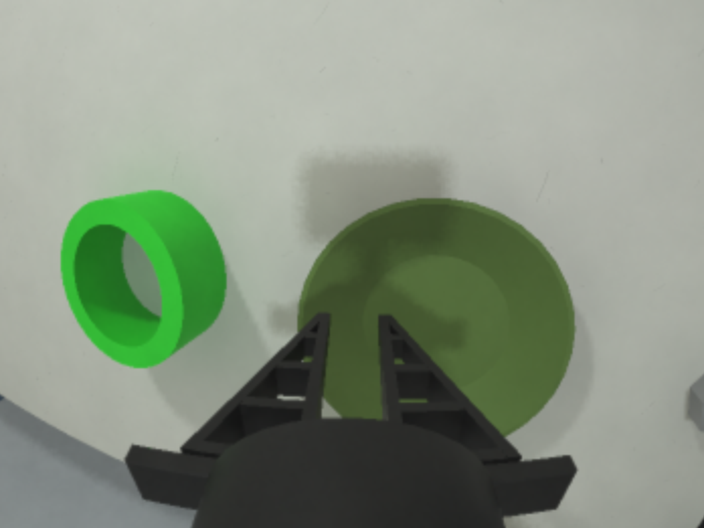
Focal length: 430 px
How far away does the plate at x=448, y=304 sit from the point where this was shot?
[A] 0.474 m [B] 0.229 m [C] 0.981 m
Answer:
[B] 0.229 m
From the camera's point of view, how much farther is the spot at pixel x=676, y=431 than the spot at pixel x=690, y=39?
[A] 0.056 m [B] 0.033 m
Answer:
[A] 0.056 m
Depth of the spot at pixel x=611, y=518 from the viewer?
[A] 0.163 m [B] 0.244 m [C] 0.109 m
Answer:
[B] 0.244 m
